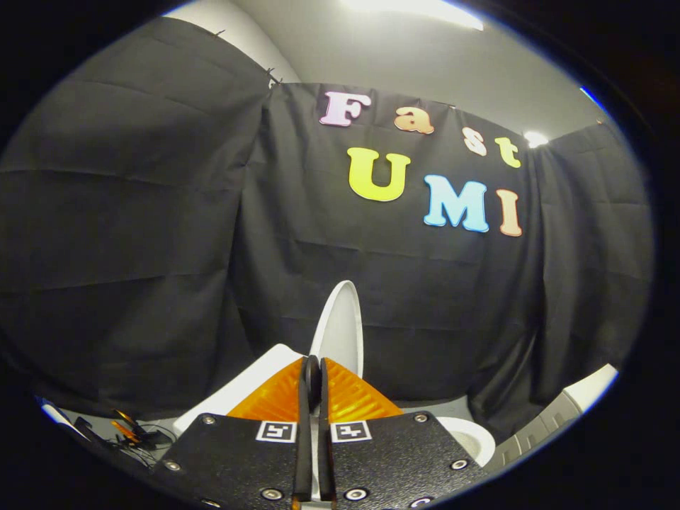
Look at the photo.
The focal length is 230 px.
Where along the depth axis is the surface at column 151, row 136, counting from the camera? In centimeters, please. The depth of the surface at column 151, row 136 is 47.4 cm.
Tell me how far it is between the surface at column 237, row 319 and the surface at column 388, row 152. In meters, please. The Euclidean distance from the surface at column 237, row 319 to the surface at column 388, row 152 measures 1.245 m.
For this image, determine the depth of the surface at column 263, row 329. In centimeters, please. Looking through the camera, the surface at column 263, row 329 is about 102.7 cm away.
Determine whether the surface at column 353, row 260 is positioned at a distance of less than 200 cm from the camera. Yes
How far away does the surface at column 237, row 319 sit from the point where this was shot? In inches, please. The distance from the camera to the surface at column 237, row 319 is 39.7 in.
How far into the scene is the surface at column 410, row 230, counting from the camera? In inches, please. The surface at column 410, row 230 has a depth from the camera of 41.7 in.
